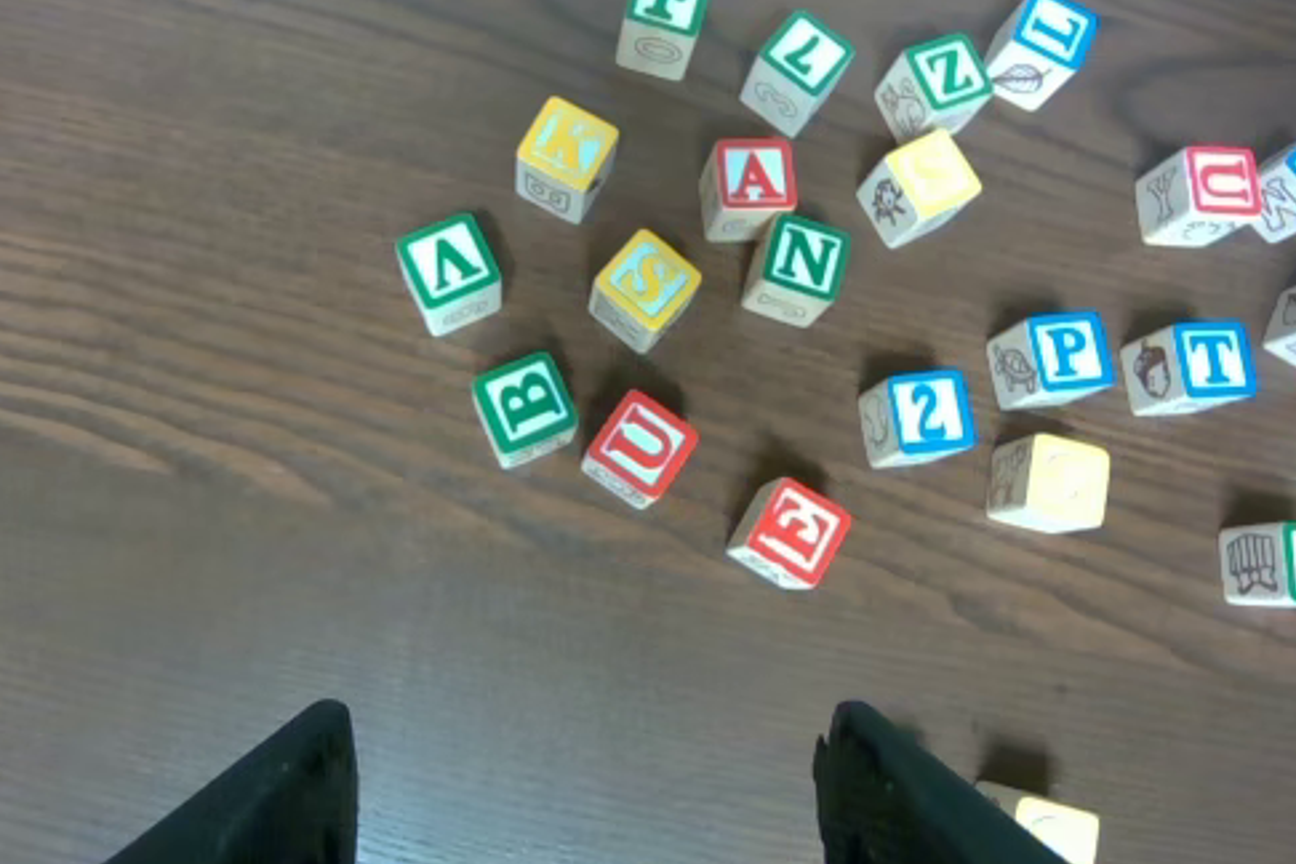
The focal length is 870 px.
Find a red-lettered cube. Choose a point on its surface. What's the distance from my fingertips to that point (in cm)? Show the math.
Where the fingertips would meet: at (571, 753), depth ≈ 9.5 cm
Red-lettered cube: at (748, 188), depth ≈ 32.9 cm
Ahead = object depth - fingertip depth = 32.9 - 9.5 = 23.4 cm
Right of the fingertips ≈ 6.5 cm
Down from the fingertips ≈ -13.2 cm
Distance = √(ahead² + right² + down²) = √(23.4² + 6.5² + (-13.2)²) = 27.6 cm
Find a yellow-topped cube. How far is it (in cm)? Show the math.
Position in the image: (564, 161)
Edge pixels: (542, 203), (587, 112)
Size in the image = √((587 - 542)² + (203 - 112)²) = 102 px
True size ≈ 3.8 cm
Distance from the camera = focal length × true size / size in the image = 870 × 3.8 / 102 = 32.4 cm
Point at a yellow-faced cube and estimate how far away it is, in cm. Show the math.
Position in the image: (1049, 470)
Edge pixels: (1044, 532), (1054, 436)
Size in the image = √((1054 - 1044)² + (532 - 436)²) = 97 px
True size ≈ 3.6 cm
Distance from the camera = focal length × true size / size in the image = 870 × 3.6 / 97 = 32.3 cm
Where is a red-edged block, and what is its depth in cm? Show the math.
Position in the image: (646, 441)
Edge pixels: (613, 489), (668, 410)
Size in the image = √((668 - 613)² + (489 - 410)²) = 96 px
True size ≈ 3.4 cm
Distance from the camera = focal length × true size / size in the image = 870 × 3.4 / 96 = 30.8 cm
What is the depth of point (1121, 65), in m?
0.390
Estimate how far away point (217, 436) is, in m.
0.324
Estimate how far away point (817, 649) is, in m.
0.328
